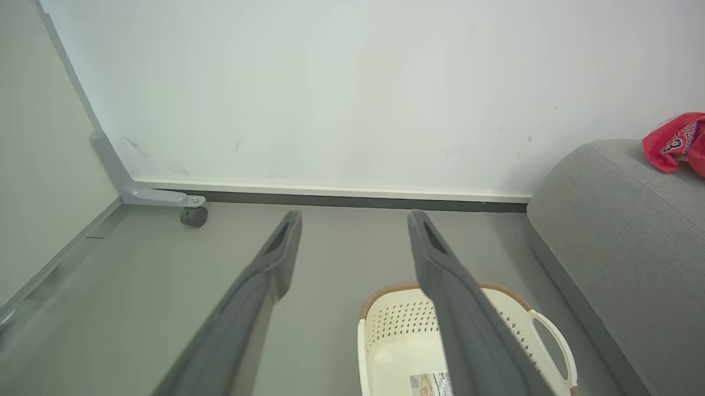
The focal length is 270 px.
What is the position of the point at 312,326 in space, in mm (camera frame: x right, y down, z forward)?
(-87, 243, 544)

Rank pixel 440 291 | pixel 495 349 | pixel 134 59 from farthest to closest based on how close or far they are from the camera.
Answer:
pixel 134 59 → pixel 440 291 → pixel 495 349

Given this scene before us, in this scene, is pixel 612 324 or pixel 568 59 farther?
pixel 568 59

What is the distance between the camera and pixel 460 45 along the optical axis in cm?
55.7

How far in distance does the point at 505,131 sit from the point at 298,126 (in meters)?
0.531

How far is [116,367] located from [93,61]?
622mm

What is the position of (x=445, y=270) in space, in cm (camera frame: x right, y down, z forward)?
(2.8, 1.9, 8.2)

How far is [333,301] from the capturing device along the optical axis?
1.929ft

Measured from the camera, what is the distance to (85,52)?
20.41 inches

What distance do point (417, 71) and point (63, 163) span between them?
2.503 feet

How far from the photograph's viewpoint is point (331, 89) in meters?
0.604

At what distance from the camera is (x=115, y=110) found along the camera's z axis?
1.967 ft

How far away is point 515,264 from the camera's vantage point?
0.702m

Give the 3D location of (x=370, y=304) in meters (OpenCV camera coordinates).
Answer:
(0.026, 0.155, 0.427)

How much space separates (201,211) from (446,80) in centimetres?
69.1

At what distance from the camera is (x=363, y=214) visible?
31.59 inches

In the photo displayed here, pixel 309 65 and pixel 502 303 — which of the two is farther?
pixel 309 65

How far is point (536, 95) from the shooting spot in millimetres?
628

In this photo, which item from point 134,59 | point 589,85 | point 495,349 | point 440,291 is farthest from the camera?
point 589,85

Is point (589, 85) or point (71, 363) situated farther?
point (589, 85)

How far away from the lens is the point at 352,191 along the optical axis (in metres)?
0.766

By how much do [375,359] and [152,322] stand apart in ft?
1.472

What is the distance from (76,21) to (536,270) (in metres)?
1.188
